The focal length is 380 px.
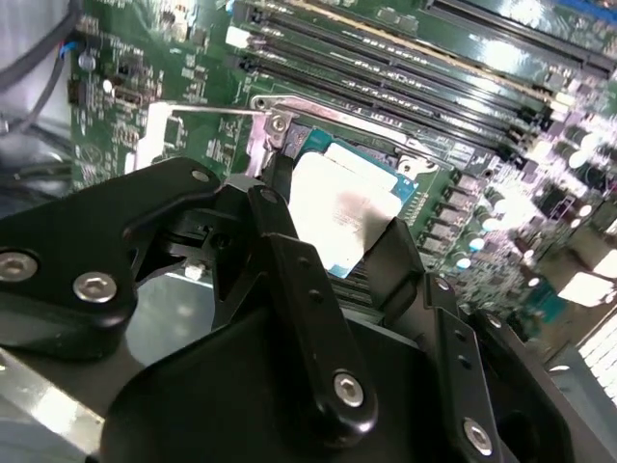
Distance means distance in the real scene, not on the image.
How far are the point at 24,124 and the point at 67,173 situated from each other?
79mm

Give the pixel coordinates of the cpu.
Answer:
[340, 204]

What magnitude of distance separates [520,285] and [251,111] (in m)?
0.195

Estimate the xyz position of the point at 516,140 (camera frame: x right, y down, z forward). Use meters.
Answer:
(0.102, -0.043, 0.184)

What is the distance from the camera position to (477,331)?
4.36 inches

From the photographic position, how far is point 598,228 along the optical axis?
0.205 meters

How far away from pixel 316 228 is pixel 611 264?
0.162 metres

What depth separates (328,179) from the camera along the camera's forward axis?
139mm

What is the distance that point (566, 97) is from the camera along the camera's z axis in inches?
6.40

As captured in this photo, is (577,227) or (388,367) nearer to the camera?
(388,367)

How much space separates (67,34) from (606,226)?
0.279 metres

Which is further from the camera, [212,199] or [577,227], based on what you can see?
[577,227]

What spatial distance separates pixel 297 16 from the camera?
16.9 centimetres

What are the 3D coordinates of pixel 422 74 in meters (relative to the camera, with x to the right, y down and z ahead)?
(0.055, -0.073, 0.180)

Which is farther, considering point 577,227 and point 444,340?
point 577,227

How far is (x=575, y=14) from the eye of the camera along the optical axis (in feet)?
0.539

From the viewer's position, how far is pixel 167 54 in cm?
18.5

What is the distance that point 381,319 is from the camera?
0.128 m
